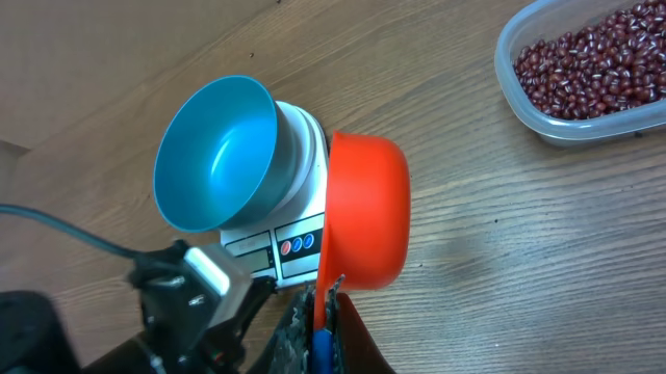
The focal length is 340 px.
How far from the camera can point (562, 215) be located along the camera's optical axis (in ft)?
0.88

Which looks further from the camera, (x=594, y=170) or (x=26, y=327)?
(x=594, y=170)

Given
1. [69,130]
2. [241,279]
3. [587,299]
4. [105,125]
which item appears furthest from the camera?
[69,130]

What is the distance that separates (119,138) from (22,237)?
0.32m

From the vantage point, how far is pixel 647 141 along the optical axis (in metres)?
0.26

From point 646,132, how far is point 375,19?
0.985 feet

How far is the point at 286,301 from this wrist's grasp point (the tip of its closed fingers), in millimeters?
285

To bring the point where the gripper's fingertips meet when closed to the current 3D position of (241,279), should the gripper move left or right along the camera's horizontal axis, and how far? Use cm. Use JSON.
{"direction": "left", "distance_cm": 5.7}

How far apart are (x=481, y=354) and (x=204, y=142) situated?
0.36m

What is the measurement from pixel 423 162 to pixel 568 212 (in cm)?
12.8

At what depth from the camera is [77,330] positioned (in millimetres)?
521

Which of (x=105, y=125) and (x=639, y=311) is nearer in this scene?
(x=639, y=311)

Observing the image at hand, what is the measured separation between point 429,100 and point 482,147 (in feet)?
0.25

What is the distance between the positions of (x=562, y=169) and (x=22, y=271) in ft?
2.96

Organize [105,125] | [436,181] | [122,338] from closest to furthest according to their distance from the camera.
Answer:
[436,181], [122,338], [105,125]

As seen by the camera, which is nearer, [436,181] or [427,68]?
[436,181]

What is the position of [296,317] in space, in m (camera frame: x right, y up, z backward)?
(-0.007, -0.029, -0.075)

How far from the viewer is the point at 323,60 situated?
1.452 feet

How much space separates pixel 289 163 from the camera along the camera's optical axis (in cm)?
33.2

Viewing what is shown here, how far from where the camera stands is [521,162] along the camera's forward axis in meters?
0.29

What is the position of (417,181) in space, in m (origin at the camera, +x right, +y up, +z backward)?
(0.087, 0.004, -0.334)

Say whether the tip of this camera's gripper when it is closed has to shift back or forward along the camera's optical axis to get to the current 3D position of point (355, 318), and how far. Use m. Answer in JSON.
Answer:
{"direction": "back", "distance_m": 0.020}

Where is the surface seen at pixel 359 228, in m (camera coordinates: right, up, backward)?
(0.008, -0.012, -0.095)

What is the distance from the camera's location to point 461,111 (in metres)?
0.33

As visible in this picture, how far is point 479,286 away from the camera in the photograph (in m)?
0.28

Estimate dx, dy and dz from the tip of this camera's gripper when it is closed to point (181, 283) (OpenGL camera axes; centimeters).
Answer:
(-9.4, -2.7, -11.8)

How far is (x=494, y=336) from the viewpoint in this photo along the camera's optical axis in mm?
267
